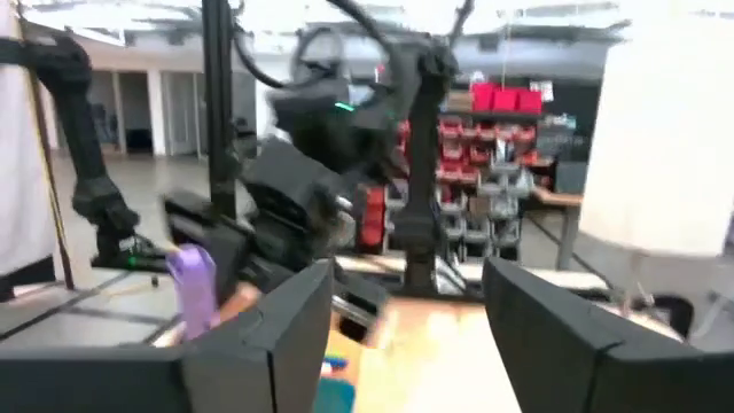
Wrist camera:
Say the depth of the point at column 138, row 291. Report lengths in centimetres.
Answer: 234.3 centimetres
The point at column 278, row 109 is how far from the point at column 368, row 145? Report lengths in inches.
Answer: 3.5 inches
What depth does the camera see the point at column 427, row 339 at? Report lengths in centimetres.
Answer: 54.3 centimetres
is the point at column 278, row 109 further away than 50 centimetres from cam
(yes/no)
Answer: no
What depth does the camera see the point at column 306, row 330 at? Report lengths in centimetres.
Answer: 7.7 centimetres
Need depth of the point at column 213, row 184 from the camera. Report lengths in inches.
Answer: 25.6 inches
